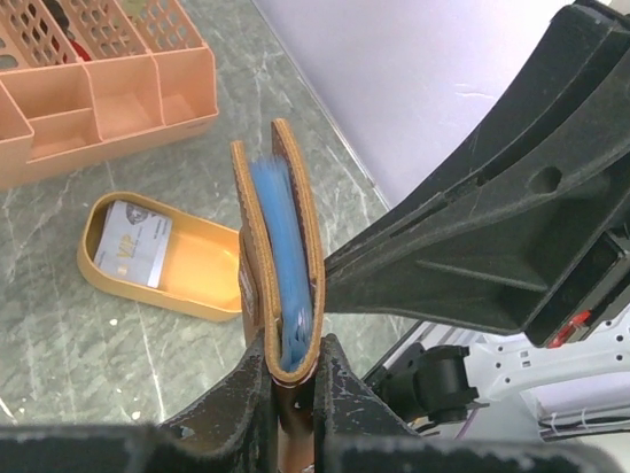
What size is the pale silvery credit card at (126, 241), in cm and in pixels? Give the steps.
True size ~ 6.3 cm
Edges: (102, 235), (165, 252)
Size in the image = sqrt((165 - 102)**2 + (252 - 235)**2) = 65 px
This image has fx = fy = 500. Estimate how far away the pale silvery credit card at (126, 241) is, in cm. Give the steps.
Depth = focal length * true size / size in the image = 500 * 6.3 / 65 = 48.5 cm
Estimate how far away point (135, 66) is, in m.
0.530
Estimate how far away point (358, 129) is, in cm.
86.4
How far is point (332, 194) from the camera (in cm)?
76.1
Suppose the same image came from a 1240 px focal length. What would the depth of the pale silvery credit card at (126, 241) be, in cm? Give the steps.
Depth = focal length * true size / size in the image = 1240 * 6.3 / 65 = 120.2 cm
